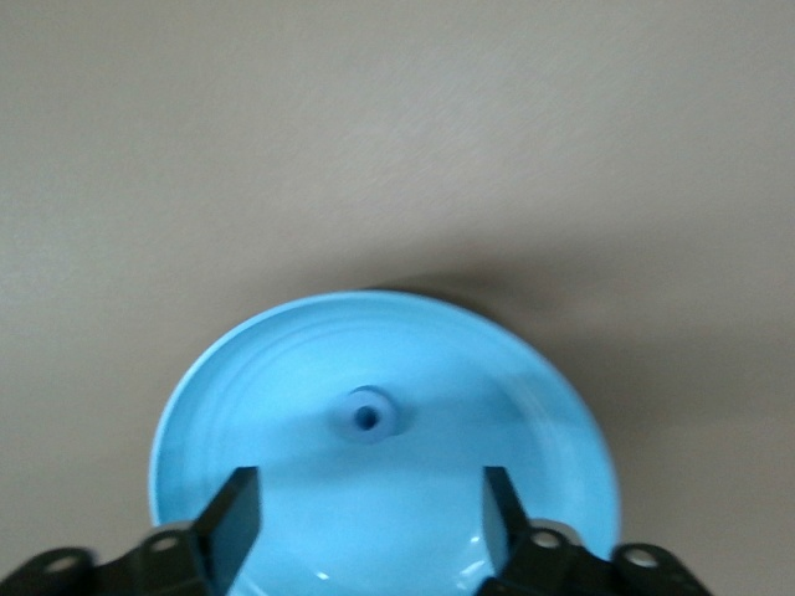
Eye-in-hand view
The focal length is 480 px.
The separation between the fingertips and the blue plate at <247, 371> measures 78 millimeters.
